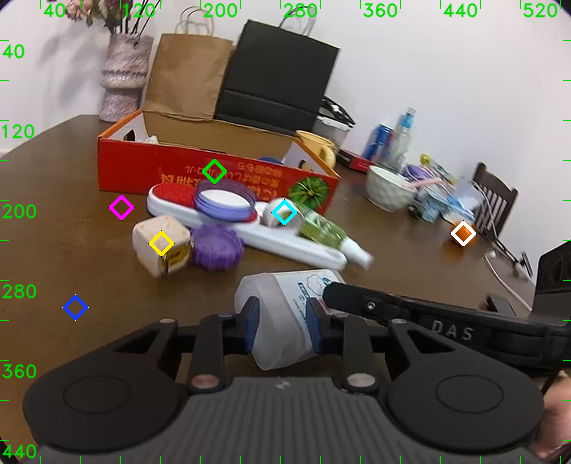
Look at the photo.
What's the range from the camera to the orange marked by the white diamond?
52.9cm
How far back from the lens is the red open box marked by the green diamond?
31.6cm
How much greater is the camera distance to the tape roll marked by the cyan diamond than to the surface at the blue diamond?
14.8cm
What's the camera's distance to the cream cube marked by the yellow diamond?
20.0cm
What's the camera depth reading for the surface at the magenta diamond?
27.2cm
